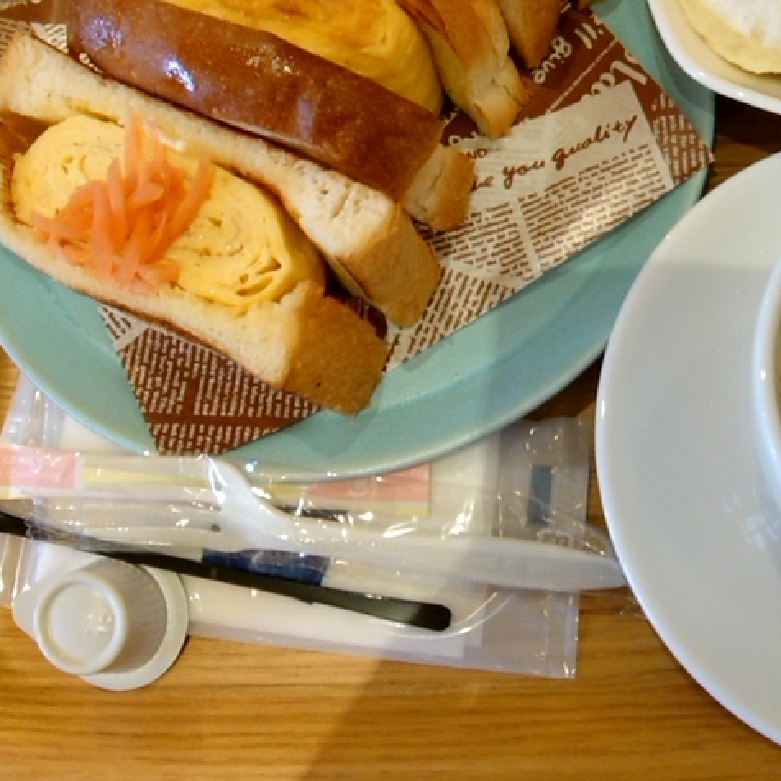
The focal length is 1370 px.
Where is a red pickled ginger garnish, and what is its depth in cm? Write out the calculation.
Pixel: (130, 214)
Edges: (77, 263), (200, 158)
Size in pixels = √((200 - 77)² + (263 - 158)²) = 162 px
Actual size ≈ 3.4 cm
Distance = focal length × actual size / size in pixels = 1370 × 3.4 / 162 = 28.8 cm
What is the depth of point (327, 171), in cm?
29.5
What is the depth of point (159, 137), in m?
0.305
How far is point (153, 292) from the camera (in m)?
0.286
